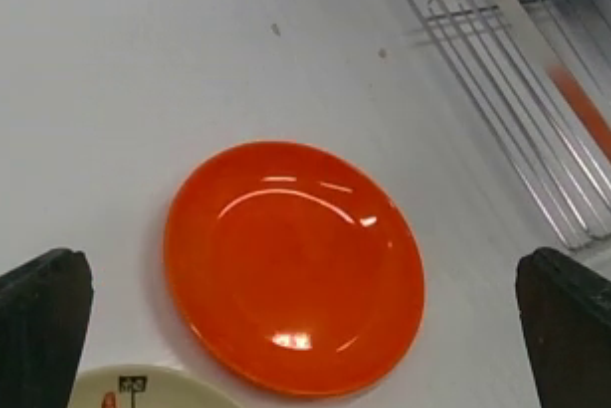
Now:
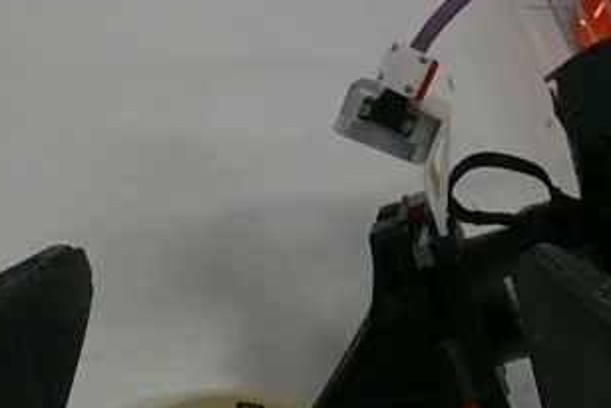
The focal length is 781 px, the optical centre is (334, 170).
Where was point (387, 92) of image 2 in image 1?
moved
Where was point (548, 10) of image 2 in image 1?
out of view
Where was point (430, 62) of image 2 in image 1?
moved
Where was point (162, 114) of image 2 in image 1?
out of view
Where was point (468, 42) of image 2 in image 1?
out of view
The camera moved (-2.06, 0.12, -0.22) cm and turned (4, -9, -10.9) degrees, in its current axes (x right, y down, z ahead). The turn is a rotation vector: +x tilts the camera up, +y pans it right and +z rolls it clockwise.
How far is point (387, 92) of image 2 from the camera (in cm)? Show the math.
In image 1: it moved, so can't triangulate
Depth by eye ~ 32.1 cm
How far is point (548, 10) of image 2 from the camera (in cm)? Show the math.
In image 1: out of view, so can't triangulate
Depth by eye ~ 63.0 cm
